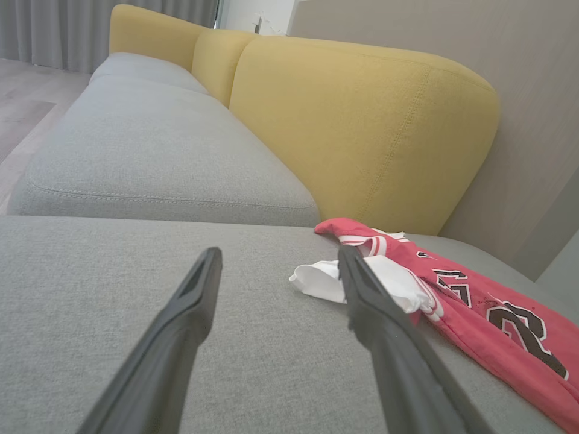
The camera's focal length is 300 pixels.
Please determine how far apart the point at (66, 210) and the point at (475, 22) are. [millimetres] 989 millimetres
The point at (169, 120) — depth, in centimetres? 74.0 centimetres
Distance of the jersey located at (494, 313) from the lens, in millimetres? 307 millimetres
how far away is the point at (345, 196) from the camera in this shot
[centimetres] 66.3 centimetres
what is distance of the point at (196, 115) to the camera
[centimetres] 87.0 centimetres
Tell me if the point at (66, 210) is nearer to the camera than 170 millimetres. no
